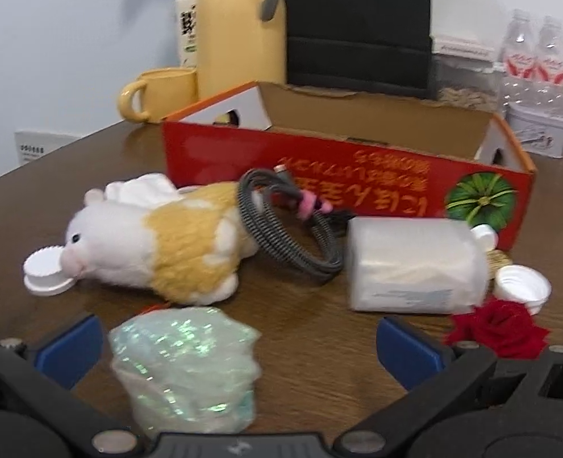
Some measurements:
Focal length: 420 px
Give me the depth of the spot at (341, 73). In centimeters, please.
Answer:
66.2 cm
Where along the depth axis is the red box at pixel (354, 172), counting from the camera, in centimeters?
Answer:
33.1 cm
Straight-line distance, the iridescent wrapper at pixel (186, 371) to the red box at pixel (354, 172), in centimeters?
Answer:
22.5 cm
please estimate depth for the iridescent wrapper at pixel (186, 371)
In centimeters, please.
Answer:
15.1 cm
